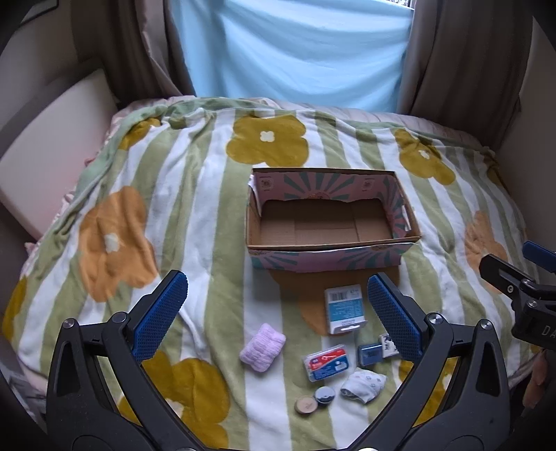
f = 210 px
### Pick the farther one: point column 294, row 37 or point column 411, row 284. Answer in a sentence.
Point column 294, row 37 is farther.

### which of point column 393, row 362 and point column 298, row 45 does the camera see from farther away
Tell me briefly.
Looks like point column 298, row 45.

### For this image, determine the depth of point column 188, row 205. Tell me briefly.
Roughly 477 millimetres.

